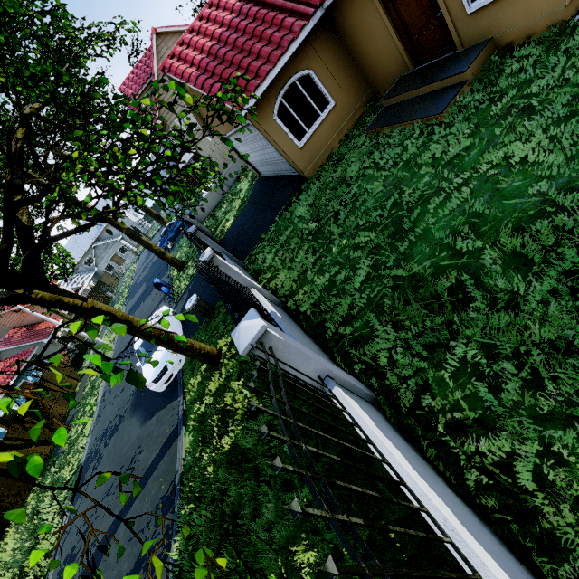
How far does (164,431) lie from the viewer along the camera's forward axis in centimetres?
898

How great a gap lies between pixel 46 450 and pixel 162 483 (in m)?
15.3

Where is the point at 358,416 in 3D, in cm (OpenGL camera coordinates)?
(78, -143, -326)

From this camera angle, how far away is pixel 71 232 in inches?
181

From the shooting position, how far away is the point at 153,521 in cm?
696

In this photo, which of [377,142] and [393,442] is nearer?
[393,442]

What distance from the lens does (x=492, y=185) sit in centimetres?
499

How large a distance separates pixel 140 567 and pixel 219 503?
3013mm

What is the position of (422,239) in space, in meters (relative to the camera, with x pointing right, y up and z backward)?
(2.61, 0.98, -5.66)

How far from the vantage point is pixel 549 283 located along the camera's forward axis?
3752 millimetres

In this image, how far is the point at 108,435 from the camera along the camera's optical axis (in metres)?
12.3

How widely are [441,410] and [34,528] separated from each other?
16933 millimetres

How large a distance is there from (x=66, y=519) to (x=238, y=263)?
11405 millimetres

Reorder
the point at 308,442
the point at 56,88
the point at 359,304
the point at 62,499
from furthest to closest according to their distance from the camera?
the point at 62,499
the point at 56,88
the point at 359,304
the point at 308,442

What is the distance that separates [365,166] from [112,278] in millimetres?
47433

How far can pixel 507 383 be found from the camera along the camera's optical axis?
3.51m

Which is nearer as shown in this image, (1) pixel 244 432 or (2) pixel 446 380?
(2) pixel 446 380

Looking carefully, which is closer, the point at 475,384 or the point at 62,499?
the point at 475,384

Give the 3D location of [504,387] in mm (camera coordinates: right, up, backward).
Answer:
(2363, -1079, -3184)

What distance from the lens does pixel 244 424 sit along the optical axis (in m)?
6.25

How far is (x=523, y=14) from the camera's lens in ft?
19.6

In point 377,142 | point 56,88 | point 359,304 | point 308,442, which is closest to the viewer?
point 308,442

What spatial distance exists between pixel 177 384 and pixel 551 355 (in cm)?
1014
